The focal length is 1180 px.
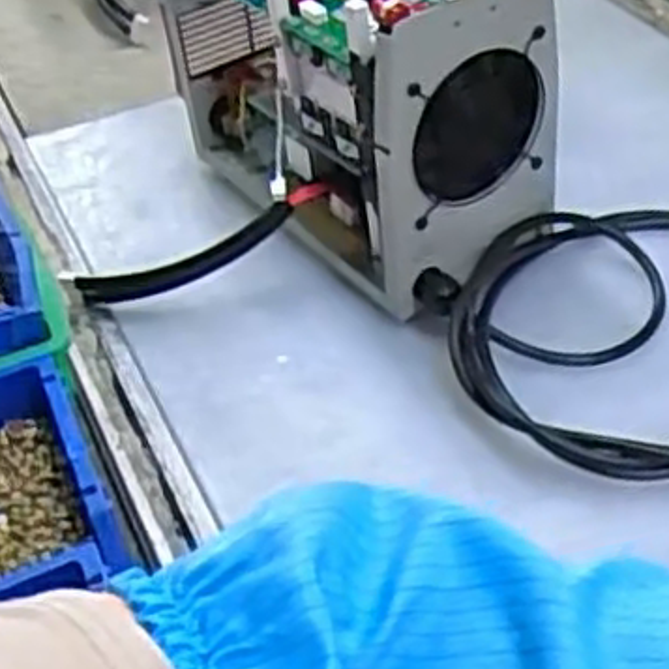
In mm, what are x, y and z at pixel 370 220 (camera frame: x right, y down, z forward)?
(26, -83, 854)

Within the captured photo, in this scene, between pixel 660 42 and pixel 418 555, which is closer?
pixel 418 555

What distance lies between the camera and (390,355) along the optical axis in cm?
84.3

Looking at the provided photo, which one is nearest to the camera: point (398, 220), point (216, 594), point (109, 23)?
point (216, 594)

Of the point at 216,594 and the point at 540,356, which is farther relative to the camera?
the point at 540,356

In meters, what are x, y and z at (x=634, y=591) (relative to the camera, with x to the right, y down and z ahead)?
(0.075, 0.064, 0.298)

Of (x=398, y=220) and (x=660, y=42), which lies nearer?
(x=398, y=220)

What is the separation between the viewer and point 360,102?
77.7cm

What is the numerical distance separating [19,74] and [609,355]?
2.309 feet

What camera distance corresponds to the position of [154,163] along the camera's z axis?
3.434 ft

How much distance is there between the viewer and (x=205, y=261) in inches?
34.83

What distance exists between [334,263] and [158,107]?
0.320 meters

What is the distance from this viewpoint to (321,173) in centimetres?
88.7

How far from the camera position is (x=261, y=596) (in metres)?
0.273

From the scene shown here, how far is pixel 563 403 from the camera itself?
0.776m

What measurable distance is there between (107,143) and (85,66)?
0.616 ft

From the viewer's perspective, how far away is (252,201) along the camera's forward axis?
0.969 m

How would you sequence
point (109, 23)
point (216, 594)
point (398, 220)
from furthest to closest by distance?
point (109, 23)
point (398, 220)
point (216, 594)

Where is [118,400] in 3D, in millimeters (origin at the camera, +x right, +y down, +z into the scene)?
(-146, 44, 824)

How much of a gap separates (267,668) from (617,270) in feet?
2.144

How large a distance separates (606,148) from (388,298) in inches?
11.69

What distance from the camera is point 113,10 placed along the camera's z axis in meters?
1.284

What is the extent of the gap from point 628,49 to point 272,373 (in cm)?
53.5
